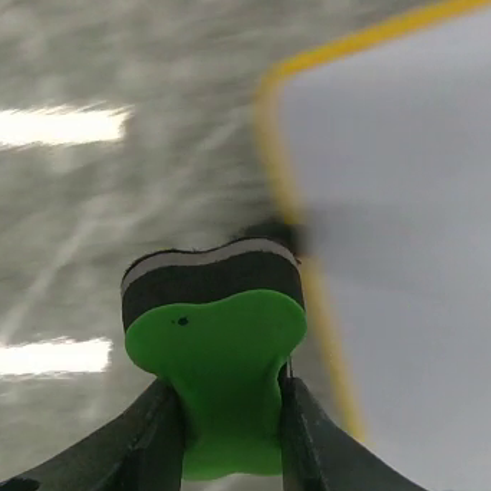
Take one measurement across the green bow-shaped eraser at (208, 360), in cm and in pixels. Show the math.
True span ≈ 3.4 cm
Edges: (140, 368), (292, 352)
Span in the image = √((292 - 140)² + (368 - 352)²) = 153 px
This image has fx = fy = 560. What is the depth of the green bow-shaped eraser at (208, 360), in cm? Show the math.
Depth = focal length × true span / span in the image = 560 × 3.4 / 153 = 12.4 cm
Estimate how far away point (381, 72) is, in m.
0.25
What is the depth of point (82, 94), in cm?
22.9
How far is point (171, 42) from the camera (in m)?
0.23
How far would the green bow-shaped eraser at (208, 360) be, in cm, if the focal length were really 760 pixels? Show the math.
Depth = focal length × true span / span in the image = 760 × 3.4 / 153 = 16.9 cm
